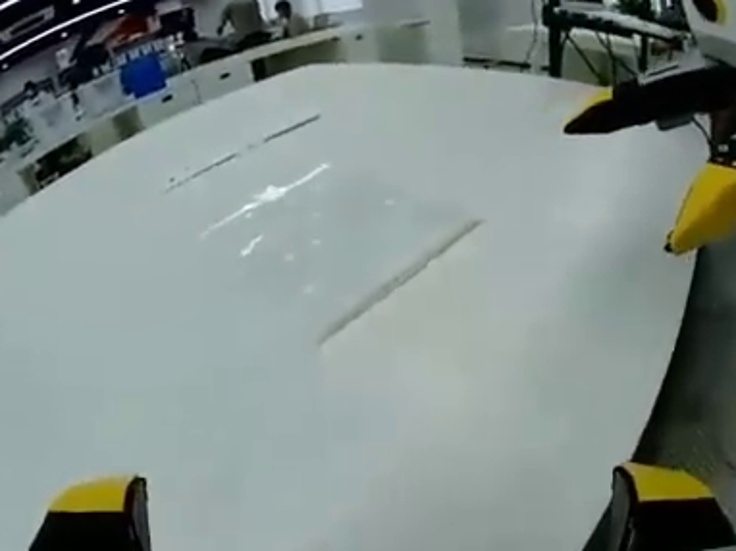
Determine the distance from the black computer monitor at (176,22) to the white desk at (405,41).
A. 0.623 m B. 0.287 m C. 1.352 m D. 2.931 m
D
